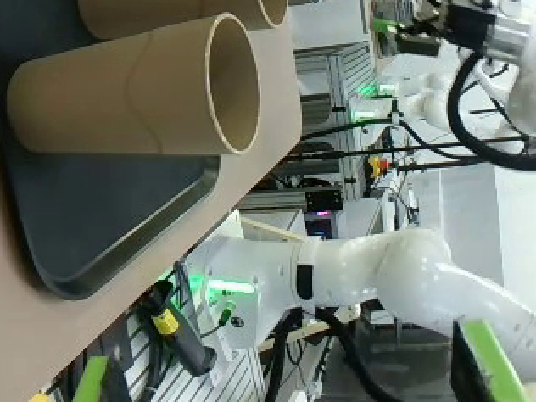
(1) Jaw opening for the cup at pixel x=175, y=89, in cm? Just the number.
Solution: 7.1
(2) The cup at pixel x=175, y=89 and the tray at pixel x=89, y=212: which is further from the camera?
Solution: tray
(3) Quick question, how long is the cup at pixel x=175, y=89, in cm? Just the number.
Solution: 17.3
